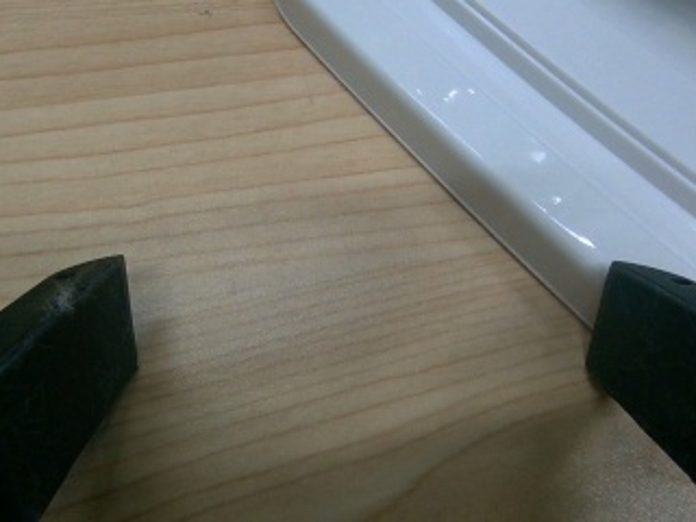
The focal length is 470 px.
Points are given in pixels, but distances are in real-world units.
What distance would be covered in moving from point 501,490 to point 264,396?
0.048 meters

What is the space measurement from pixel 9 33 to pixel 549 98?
152 mm

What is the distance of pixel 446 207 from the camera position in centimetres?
11.5

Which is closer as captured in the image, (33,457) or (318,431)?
(33,457)

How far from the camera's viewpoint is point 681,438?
73mm

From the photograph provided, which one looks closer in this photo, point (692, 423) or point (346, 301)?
point (692, 423)

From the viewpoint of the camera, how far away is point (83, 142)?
116 millimetres

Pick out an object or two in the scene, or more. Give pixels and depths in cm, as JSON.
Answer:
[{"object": "white plastic box", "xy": [553, 140], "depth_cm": 10.9}]

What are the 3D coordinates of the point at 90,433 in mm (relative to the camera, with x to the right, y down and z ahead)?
(-39, 27, 69)

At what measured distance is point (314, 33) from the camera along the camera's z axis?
0.133 metres

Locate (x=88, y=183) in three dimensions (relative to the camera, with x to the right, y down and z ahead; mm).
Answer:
(-64, -19, 111)

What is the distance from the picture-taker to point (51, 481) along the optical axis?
0.200 ft

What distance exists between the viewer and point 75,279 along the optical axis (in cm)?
7.1

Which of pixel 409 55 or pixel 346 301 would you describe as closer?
pixel 346 301

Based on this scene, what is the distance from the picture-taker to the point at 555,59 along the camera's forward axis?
0.443 feet

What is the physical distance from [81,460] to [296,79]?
0.105m

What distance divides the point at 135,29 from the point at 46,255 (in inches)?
2.93

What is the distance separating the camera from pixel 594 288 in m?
0.092
